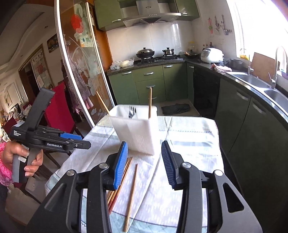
estimated depth of the red chair at (x=59, y=107): 93.1 centimeters
the surface at (x=224, y=93) depth from viewpoint: 76.9 centimeters
distance the surface at (x=77, y=91) to the red chair at (x=59, y=107): 33.7 centimeters
line length the surface at (x=83, y=123) to the surface at (x=55, y=85): 146.8 centimeters
the surface at (x=234, y=80) to the surface at (x=136, y=157) dist: 85.5 centimeters
the surface at (x=234, y=80) z-depth: 58.2 centimeters
the surface at (x=57, y=100) camera range: 88.4 centimeters
